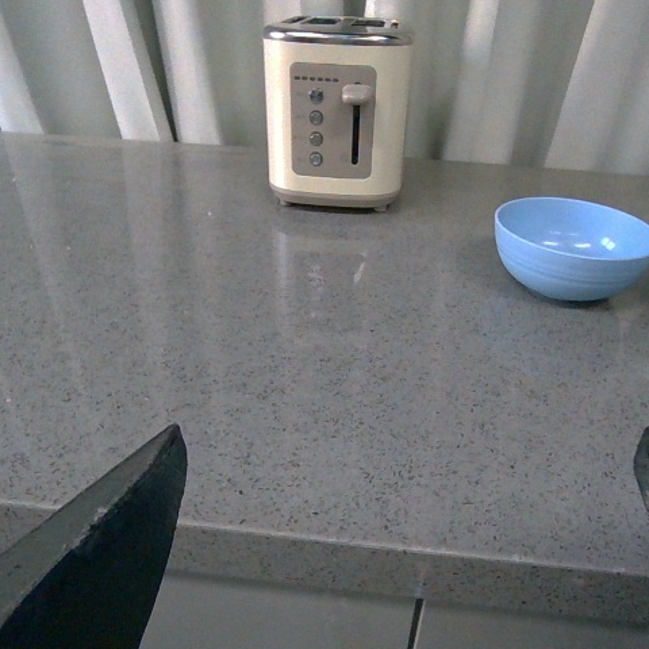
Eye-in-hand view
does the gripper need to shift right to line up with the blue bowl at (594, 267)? yes
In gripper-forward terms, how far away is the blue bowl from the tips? About 0.290 m along the axis.
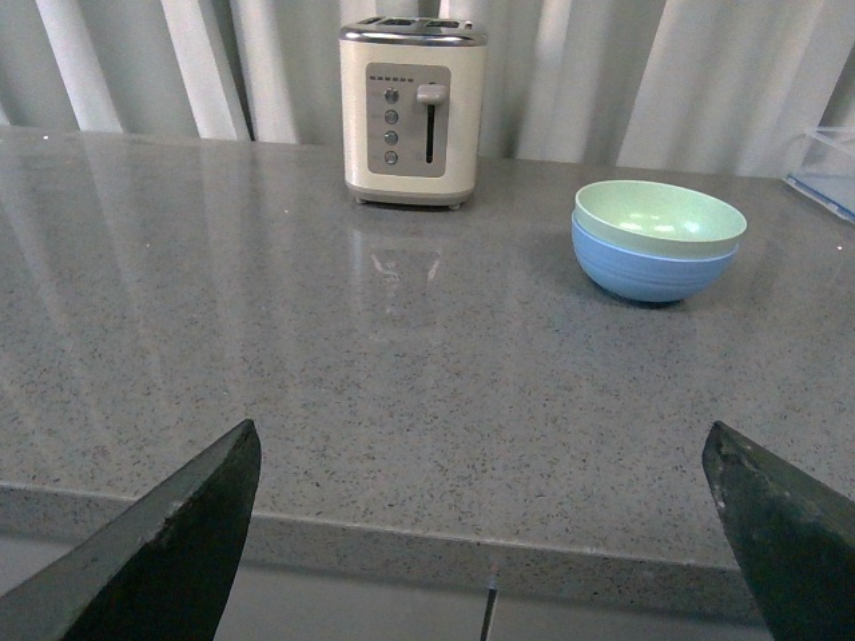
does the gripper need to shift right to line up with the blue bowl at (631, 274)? yes
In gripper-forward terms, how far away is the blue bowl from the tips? About 0.302 m along the axis.
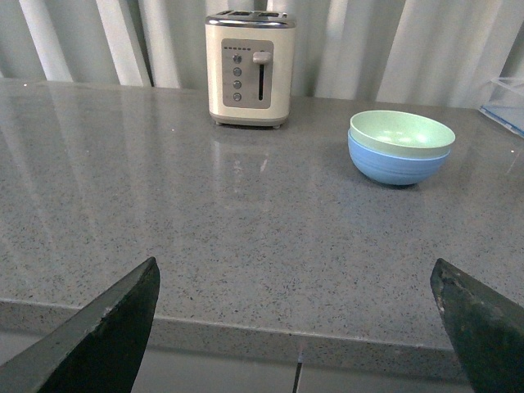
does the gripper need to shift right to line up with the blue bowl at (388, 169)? yes
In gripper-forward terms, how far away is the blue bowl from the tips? About 0.300 m along the axis.
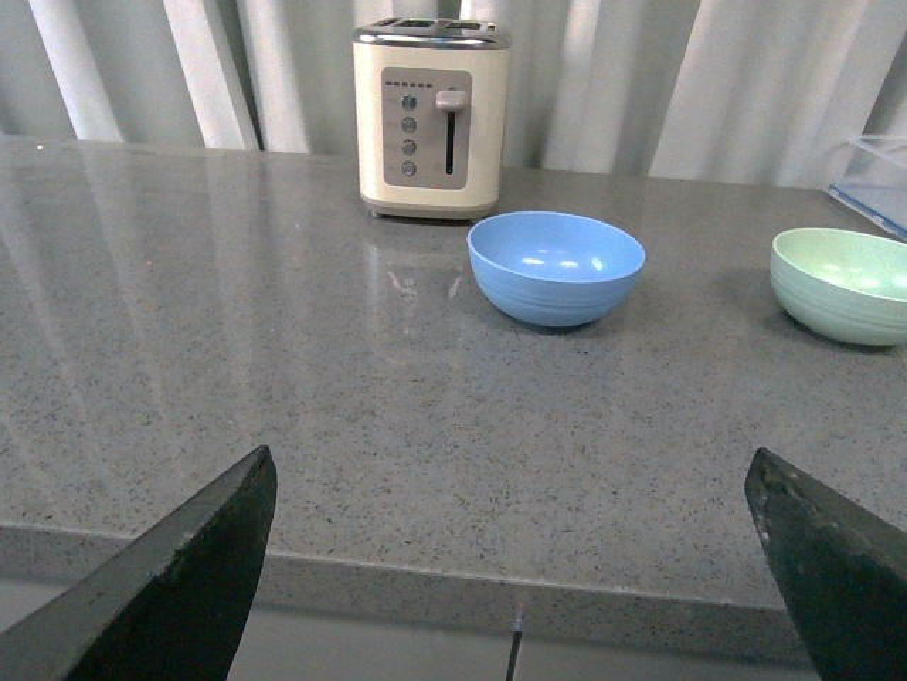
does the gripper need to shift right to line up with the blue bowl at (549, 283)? yes
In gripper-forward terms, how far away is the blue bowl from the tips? About 0.269 m along the axis.
